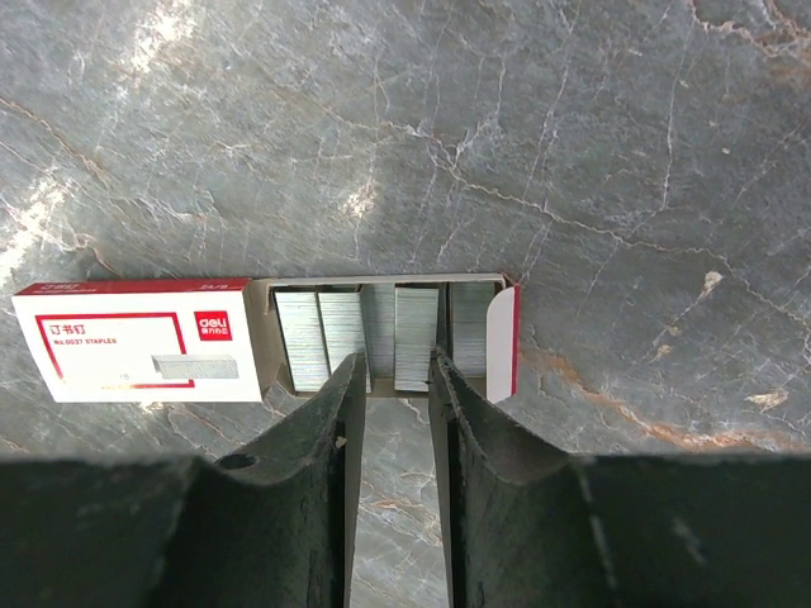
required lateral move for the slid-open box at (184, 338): Left
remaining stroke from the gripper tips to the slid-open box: 0.6 cm
